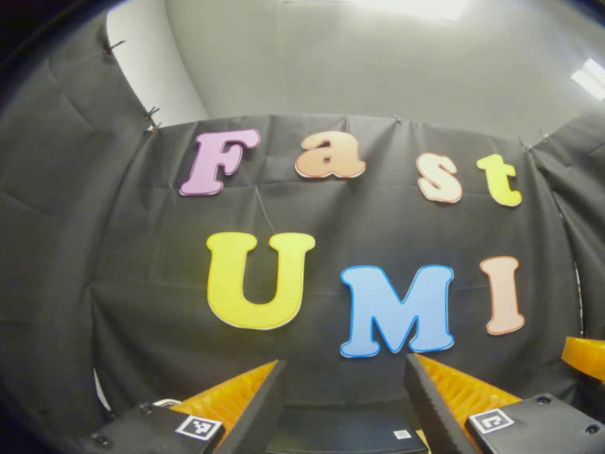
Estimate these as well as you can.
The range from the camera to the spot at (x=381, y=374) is 0.60 metres.
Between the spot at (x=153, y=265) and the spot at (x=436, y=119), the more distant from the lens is the spot at (x=436, y=119).
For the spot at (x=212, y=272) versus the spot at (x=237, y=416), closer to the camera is the spot at (x=237, y=416).
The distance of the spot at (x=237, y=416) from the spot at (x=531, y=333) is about 1.02 metres.
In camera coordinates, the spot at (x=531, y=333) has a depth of 0.55 metres.
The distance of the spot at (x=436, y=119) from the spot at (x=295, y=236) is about 2.32 metres.
